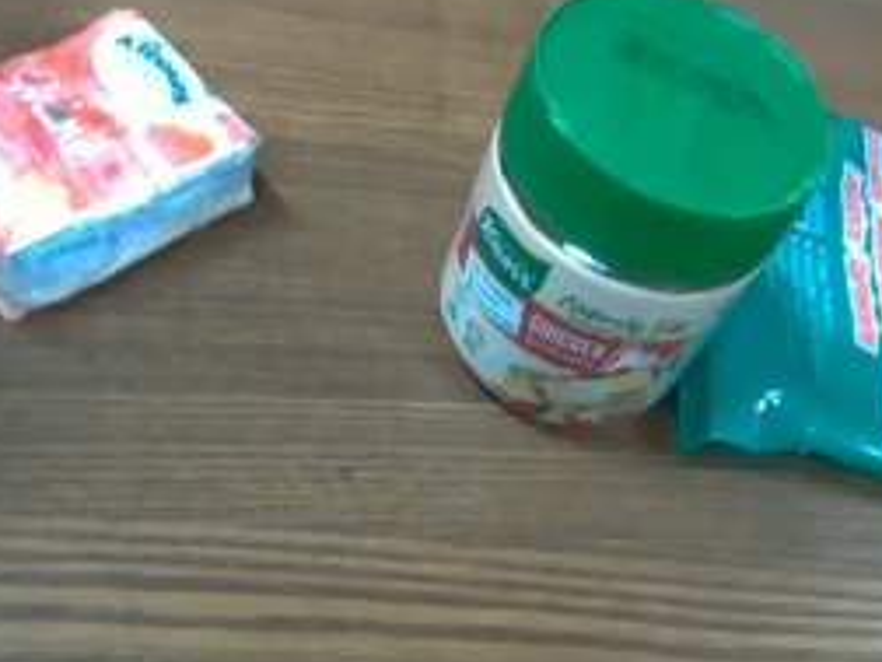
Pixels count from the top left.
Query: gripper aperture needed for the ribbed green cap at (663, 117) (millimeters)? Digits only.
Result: 61
